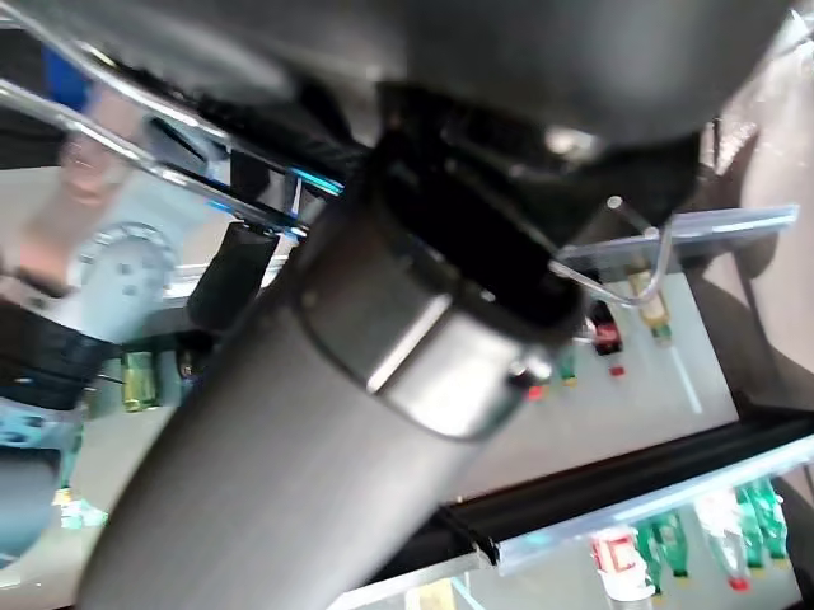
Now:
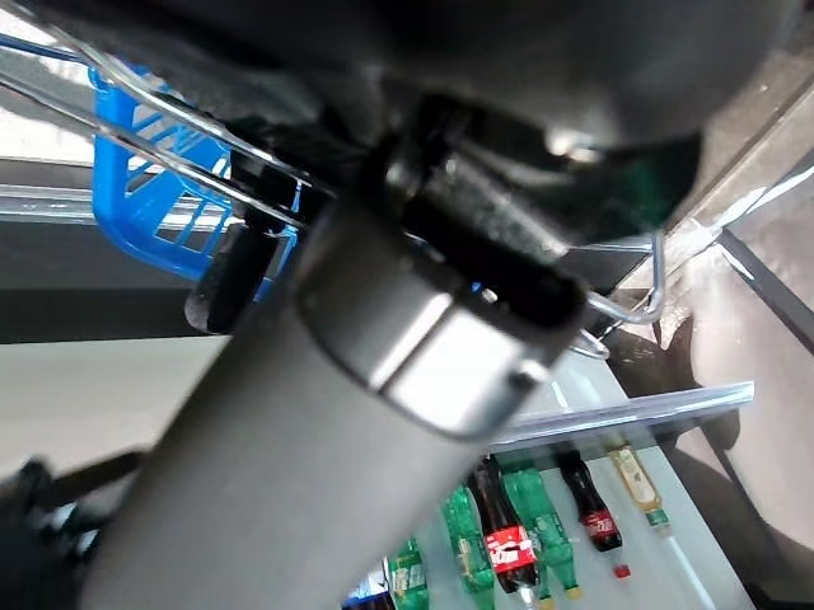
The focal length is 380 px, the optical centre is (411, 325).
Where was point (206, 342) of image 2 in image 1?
hidden
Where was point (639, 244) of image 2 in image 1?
hidden
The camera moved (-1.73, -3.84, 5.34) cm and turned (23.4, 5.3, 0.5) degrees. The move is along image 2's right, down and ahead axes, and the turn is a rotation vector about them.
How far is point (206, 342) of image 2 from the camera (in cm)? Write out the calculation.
Match in image 1: hidden, so can't triangulate
Depth by eye ≈ 78.4 cm
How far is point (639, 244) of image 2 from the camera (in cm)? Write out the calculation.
Match in image 1: hidden, so can't triangulate
Depth by eye ≈ 94.0 cm
